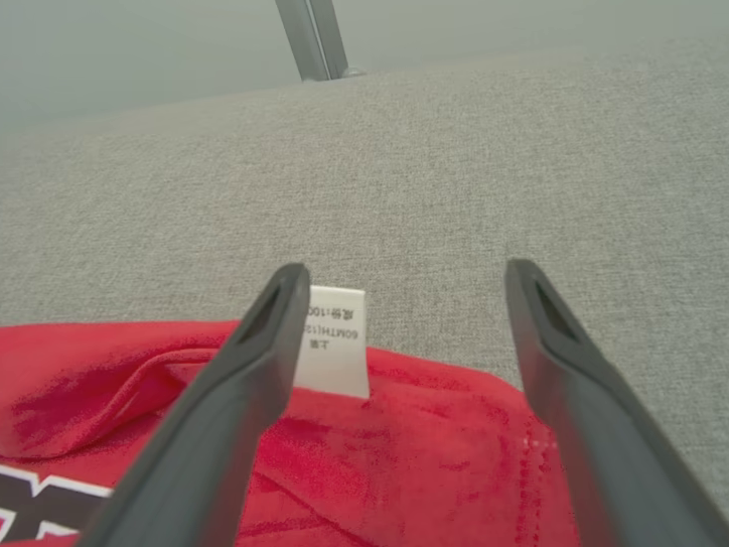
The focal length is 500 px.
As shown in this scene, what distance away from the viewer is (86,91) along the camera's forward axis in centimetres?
76.9

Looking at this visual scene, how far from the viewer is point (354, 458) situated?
137mm

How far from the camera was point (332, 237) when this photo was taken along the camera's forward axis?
231 mm

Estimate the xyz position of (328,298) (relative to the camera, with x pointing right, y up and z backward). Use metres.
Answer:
(-0.009, -0.006, -0.127)

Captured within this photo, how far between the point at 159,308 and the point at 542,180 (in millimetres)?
184

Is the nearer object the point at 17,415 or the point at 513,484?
the point at 513,484

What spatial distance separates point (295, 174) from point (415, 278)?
110 mm

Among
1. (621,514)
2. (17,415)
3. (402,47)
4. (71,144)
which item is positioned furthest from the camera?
(402,47)

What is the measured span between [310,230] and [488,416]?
138mm

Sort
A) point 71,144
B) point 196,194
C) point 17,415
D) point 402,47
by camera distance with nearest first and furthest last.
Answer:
point 17,415, point 196,194, point 71,144, point 402,47

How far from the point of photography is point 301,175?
10.78 inches

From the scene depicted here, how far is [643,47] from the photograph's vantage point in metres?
0.323

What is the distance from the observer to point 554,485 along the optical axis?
0.372 ft

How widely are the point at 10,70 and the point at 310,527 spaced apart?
0.900 m

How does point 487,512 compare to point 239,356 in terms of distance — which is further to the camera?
point 487,512

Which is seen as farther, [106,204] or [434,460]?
[106,204]

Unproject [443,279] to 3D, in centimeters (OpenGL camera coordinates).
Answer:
(3.2, -0.2, -20.1)

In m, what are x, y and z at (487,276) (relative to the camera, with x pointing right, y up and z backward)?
(0.049, -0.001, -0.197)

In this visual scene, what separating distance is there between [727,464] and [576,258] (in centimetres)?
8.5

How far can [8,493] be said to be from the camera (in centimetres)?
17.6

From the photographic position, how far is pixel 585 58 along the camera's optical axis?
1.077 feet

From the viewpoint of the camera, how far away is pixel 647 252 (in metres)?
0.190
